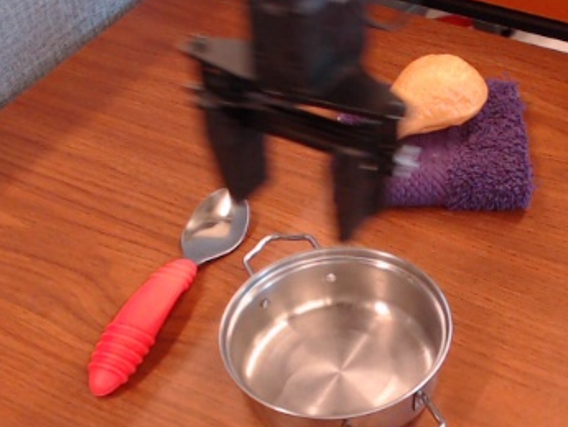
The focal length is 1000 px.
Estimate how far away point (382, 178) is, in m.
0.411
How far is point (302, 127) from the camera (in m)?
0.395
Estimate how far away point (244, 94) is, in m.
0.407
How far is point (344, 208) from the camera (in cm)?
39.8
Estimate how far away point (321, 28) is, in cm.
36.5
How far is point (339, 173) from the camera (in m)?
0.386
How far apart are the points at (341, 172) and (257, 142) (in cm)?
6.0
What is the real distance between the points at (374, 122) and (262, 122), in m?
0.052
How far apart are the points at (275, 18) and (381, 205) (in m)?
0.093
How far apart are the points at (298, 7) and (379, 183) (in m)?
0.087
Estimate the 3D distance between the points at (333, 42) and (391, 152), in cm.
4.6
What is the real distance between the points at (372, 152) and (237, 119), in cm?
6.5
